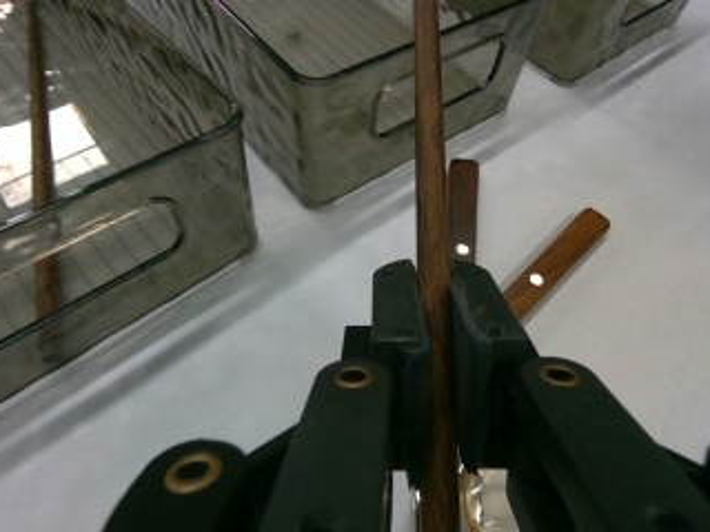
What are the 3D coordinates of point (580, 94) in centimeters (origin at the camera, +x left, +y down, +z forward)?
(-14.9, -11.4, 30.7)

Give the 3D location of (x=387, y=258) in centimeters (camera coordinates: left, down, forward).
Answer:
(-1.6, -0.4, 23.0)

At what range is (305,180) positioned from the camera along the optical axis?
0.228 metres

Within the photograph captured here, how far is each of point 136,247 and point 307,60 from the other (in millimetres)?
162

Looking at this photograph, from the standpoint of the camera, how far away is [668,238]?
24.4 cm

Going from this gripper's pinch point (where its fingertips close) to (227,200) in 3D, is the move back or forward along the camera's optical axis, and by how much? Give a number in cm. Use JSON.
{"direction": "forward", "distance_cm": 7.7}

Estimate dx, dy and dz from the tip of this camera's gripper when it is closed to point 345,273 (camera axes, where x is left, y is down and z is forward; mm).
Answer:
(22, -4, 112)

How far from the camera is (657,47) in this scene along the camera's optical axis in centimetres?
34.2

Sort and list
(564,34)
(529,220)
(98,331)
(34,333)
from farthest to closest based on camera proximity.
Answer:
(564,34), (529,220), (98,331), (34,333)

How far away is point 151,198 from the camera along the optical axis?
16.2cm

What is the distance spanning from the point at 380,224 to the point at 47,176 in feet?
0.531

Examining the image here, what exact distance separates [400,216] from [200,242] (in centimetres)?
9.9

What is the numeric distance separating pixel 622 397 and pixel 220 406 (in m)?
0.165

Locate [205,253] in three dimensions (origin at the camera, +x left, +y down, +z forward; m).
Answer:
(0.061, -0.005, 0.203)

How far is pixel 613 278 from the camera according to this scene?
22.8 centimetres

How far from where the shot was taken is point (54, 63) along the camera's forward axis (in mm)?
291

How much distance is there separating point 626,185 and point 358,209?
0.155 m

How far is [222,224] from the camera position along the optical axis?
7.79 inches

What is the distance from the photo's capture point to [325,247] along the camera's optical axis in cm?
23.2

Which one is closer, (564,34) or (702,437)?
(702,437)

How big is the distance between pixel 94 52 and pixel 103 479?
230mm

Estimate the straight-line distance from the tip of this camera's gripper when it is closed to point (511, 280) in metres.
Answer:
0.127

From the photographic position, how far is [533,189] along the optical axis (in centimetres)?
25.9

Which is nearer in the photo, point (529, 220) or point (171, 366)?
point (171, 366)

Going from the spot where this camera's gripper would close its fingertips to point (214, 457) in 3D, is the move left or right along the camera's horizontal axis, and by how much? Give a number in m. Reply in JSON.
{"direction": "left", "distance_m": 0.035}

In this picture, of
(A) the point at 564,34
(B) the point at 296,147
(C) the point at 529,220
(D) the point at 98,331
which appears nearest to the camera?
(D) the point at 98,331

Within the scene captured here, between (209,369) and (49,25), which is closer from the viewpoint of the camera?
(209,369)
